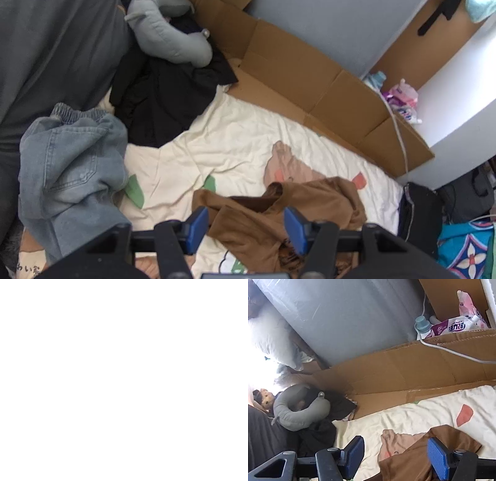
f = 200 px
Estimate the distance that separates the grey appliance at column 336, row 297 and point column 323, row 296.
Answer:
That's roughly 4.8cm.
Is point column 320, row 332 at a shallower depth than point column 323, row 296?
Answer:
No.
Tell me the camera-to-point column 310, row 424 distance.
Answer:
Roughly 86.5cm from the viewpoint.
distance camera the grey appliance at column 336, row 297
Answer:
65.8cm or so.
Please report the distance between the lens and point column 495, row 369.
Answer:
57.5cm or so.
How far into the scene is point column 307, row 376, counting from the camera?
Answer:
Around 98.7cm.
